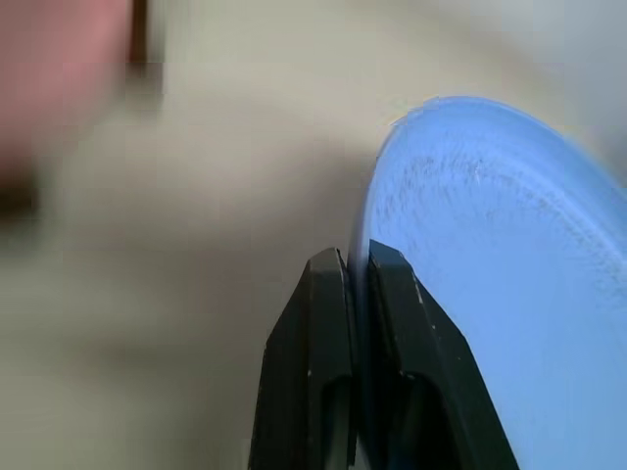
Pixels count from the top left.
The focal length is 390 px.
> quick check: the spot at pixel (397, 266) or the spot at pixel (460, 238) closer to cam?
The spot at pixel (397, 266)
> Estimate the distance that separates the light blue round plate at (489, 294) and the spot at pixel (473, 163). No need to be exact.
6 centimeters
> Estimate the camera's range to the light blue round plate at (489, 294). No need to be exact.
14 centimeters
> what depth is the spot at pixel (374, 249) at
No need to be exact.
8 centimeters
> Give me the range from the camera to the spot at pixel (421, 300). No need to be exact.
7 centimeters
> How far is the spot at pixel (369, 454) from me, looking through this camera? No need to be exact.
7 centimeters
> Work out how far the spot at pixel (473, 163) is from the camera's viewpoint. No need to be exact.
17 centimeters
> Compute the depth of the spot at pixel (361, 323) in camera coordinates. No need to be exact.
7 centimeters
